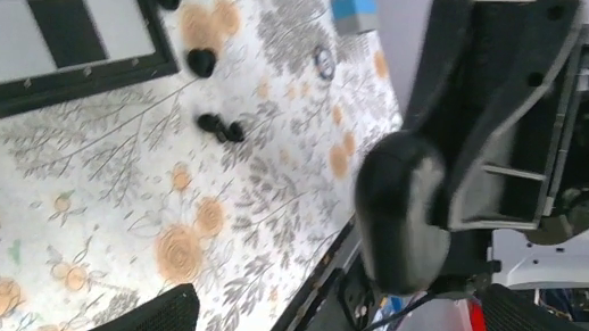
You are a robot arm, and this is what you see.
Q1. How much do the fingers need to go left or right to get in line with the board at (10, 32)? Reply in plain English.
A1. 159 mm left or so.

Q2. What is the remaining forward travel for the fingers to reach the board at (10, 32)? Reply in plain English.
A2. 137 mm forward.

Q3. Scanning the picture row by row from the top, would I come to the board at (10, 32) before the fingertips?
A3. Yes.

